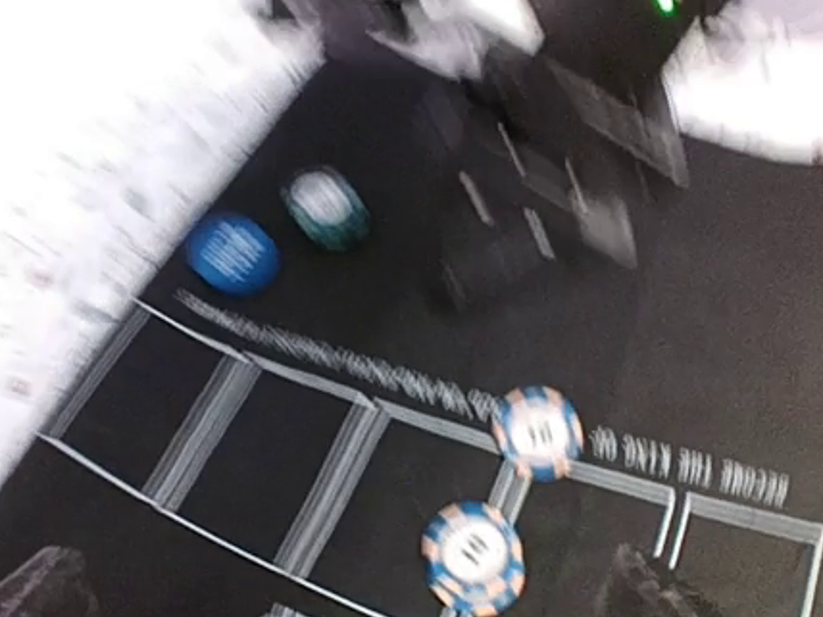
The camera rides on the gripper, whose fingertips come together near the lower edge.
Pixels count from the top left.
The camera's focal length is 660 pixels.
Is the gripper to the left of the blue chip at (231, 254) in the image? no
Does reaching the blue-white chip at (472, 546) mean moving the hand left or right? Reply in plain English. To grasp the blue-white chip at (472, 546), the jaws have to slide right.
tcp to the blue chip at (231, 254) along the approach axis, how far
Reply in plain English. The fingertips would draw level with the blue chip at (231, 254) after a forward move of 11.3 in.
